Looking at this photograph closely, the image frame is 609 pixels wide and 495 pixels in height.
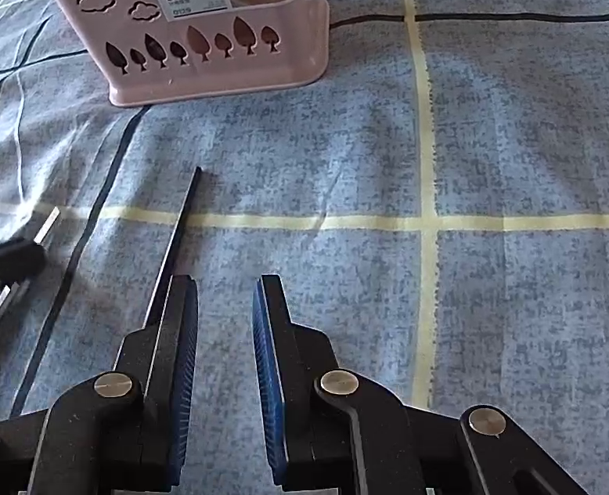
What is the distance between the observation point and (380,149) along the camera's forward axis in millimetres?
224

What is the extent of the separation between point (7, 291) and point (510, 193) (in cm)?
25.3

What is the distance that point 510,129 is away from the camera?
8.41 inches

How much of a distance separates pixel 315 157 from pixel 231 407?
0.124m

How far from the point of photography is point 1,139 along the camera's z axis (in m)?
0.290

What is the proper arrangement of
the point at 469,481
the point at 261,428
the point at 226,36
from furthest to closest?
the point at 226,36 > the point at 261,428 > the point at 469,481

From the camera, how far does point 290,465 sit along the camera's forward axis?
7.3cm

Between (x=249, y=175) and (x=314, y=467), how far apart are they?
0.180 meters

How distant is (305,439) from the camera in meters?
0.077

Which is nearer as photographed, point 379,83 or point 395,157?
point 395,157

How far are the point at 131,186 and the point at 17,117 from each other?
14.4 cm

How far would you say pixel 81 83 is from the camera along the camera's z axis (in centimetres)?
31.4

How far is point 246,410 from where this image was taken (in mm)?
176

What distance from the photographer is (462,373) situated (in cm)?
16.7

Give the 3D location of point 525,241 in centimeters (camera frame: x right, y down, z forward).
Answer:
(9.2, 0.1, 18.7)

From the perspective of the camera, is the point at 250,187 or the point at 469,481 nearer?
the point at 469,481

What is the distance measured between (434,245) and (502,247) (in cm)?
2.9

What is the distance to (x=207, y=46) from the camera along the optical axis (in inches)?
9.96

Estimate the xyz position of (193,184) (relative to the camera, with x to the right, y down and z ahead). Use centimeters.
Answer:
(-5.6, -3.1, 23.7)

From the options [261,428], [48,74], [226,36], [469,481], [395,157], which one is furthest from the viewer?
[48,74]

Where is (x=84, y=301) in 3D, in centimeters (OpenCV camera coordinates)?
(-10.3, 2.9, 21.3)

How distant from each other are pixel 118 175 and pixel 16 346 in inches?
4.33
